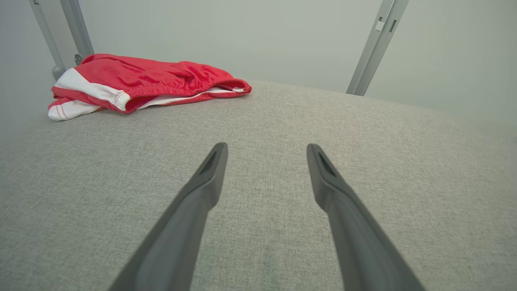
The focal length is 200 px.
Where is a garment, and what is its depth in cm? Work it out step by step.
Position in the image: (122, 84)
Opposite edges: (51, 90), (226, 71)
Size in pixels = sqrt((226 - 51)**2 + (90 - 71)**2) = 176 px
True size ~ 26.6 cm
Depth = focal length * true size / size in pixels = 200 * 26.6 / 176 = 30.2 cm
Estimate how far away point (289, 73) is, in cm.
70.4
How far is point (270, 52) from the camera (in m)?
0.669
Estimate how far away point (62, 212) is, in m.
0.159
